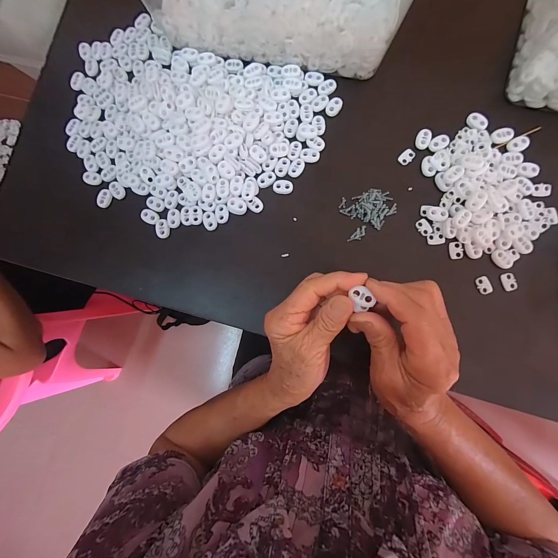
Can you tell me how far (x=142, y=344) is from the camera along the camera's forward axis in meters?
1.133

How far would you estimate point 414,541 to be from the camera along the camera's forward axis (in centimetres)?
20.9

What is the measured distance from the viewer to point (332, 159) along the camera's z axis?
32.5 cm

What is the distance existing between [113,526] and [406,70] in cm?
52.4

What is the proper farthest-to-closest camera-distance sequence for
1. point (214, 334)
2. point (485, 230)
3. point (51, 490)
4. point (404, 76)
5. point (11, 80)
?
point (51, 490) > point (214, 334) > point (11, 80) > point (404, 76) > point (485, 230)

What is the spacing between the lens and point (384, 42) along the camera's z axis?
292 mm

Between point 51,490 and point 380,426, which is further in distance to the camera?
point 51,490

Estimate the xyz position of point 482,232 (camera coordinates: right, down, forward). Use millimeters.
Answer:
(211, -48, 293)

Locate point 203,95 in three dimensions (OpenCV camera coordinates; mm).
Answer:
(-86, -210, 322)

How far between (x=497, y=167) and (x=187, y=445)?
46.1 centimetres

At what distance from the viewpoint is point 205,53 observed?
33.7cm

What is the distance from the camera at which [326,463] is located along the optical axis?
26.6 centimetres

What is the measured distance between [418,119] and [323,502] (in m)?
0.397

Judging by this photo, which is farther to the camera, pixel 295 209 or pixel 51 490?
pixel 51 490

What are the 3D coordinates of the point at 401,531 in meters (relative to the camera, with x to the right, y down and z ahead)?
(0.092, 0.190, 0.211)

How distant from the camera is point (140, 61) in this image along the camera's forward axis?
35.2cm

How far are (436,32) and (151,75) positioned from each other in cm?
34.3

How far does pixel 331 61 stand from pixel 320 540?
449 mm

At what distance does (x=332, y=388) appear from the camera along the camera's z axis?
37.4 centimetres

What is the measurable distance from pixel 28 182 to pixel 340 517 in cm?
58.3

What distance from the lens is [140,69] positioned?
1.149 feet

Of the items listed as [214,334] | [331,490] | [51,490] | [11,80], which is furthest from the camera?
[51,490]

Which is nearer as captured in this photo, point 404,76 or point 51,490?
point 404,76
